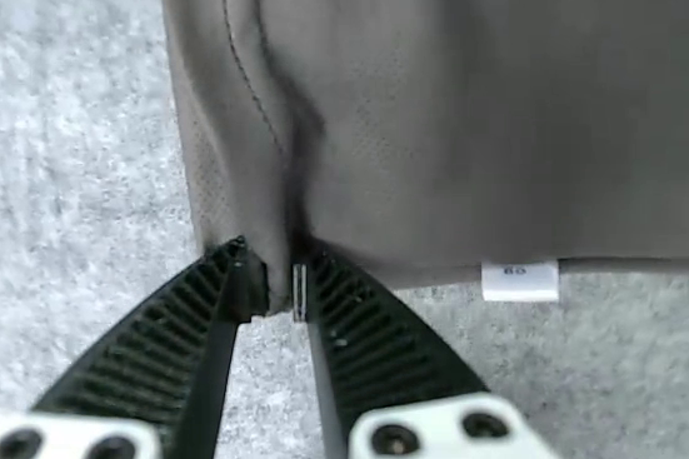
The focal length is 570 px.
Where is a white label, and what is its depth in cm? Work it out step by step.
Location: (520, 280)
Edge pixels: (482, 282), (558, 282)
Size in pixels = 558 − 482 = 76 px
Real size ≈ 1.8 cm
Depth = focal length × real size ÷ size in pixels = 570 × 1.8 ÷ 76 = 13.5 cm
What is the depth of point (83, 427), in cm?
7.2
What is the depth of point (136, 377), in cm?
8.5
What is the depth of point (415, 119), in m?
0.125
